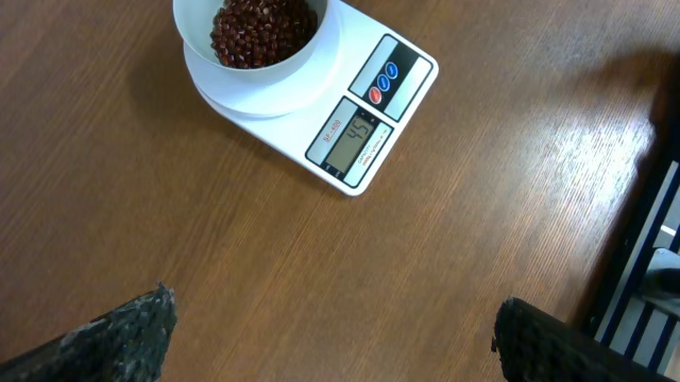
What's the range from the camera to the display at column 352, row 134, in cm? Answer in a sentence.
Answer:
The display at column 352, row 134 is at a depth of 31.3 cm.
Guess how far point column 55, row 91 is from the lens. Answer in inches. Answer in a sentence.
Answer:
The depth of point column 55, row 91 is 13.7 in.
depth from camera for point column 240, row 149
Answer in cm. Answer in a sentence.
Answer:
The distance from the camera to point column 240, row 149 is 33.3 cm.
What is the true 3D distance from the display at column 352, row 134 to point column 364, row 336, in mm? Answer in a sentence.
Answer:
Between the display at column 352, row 134 and point column 364, row 336, the distance is 182 mm.
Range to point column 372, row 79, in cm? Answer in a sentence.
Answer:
The distance from the camera to point column 372, row 79 is 31.8 cm.
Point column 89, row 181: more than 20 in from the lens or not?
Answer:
Nope.
